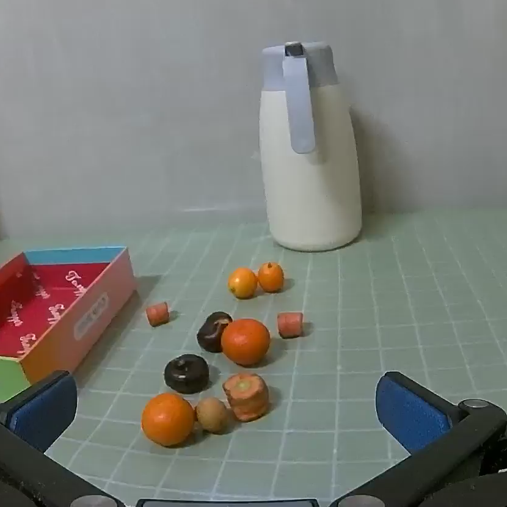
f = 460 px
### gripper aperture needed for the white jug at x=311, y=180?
12.0 cm

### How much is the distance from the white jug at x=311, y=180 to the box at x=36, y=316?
37.5 cm

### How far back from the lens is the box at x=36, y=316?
53.0 cm

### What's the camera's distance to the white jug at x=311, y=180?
54.2 cm

